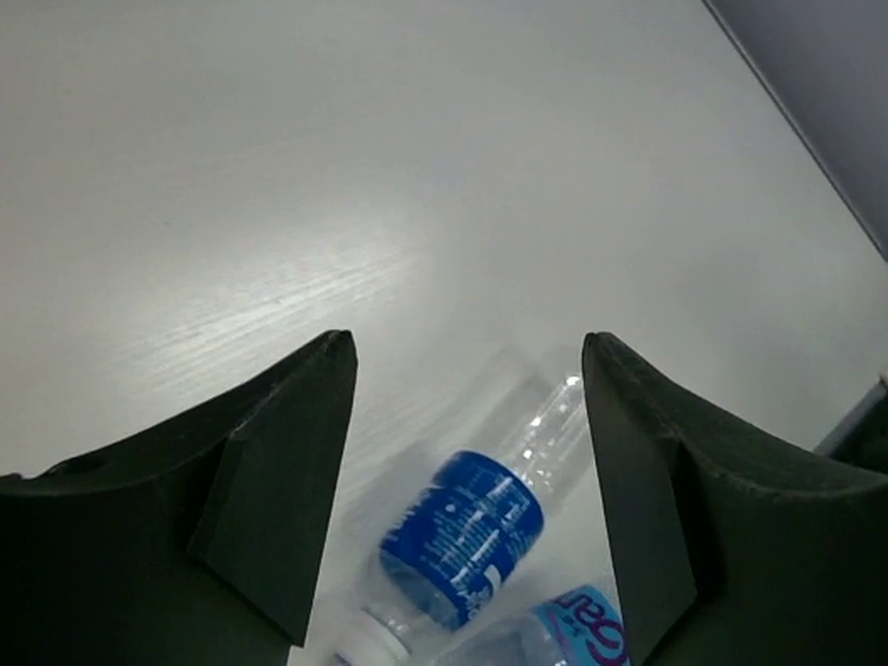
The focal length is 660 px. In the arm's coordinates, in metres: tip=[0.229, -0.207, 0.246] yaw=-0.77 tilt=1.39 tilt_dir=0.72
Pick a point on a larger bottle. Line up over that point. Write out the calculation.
Larger bottle: pixel (463, 532)
Spot straight below the gripper: (291, 498)
Offset right in the image ≈ 0.074 m
Offset up in the image ≈ -0.019 m
Image right, in the arm's axes = (cos(yaw), sin(yaw)) = (cos(-0.77), sin(-0.77)) = (0.718, -0.696)
Image up, in the arm's axes = (-sin(yaw), cos(yaw)) = (0.696, 0.718)
Move = offset right × image right + offset up × image up = 0.074 × (0.718, -0.696) + (-0.019) × (0.696, 0.718) = (0.040, -0.065) m
Target = tip + move = (0.229, -0.207) + (0.040, -0.065) = (0.269, -0.272) m
Length of the move = √(0.040² + (-0.065)²) = 0.076 m
Lined up before the move (within 0.02 m)? 0.076 ≥ 0.02, so no
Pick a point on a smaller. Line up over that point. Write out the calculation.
Smaller: pixel (564, 633)
Spot straight below the gripper: (291, 498)
Offset right in the image ≈ 0.134 m
Offset up in the image ≈ -0.062 m
Image right, in the arm's axes = (cos(yaw), sin(yaw)) = (cos(-0.77), sin(-0.77)) = (0.718, -0.696)
Image up, in the arm's axes = (-sin(yaw), cos(yaw)) = (0.696, 0.718)
Move = offset right × image right + offset up × image up = 0.134 × (0.718, -0.696) + (-0.062) × (0.696, 0.718) = (0.053, -0.138) m
Target = tip + move = (0.229, -0.207) + (0.053, -0.138) = (0.282, -0.345) m
Length of the move = √(0.053² + (-0.138)²) = 0.148 m
Lined up before the move (within 0.02 m)? 0.148 ≥ 0.02, so no
